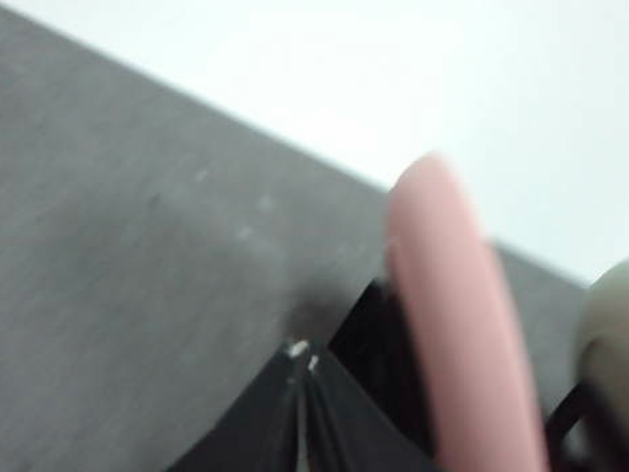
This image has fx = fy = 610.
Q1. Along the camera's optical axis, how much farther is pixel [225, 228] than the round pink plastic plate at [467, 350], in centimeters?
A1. 26.2

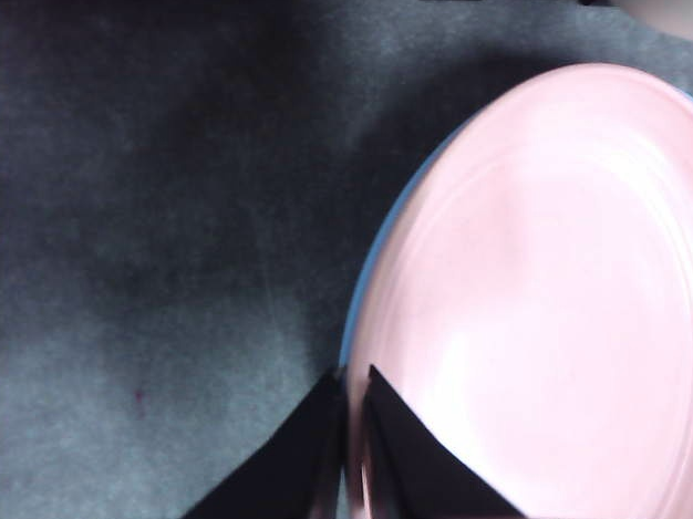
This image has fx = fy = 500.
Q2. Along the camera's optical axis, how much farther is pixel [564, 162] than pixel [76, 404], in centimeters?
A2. 3.0

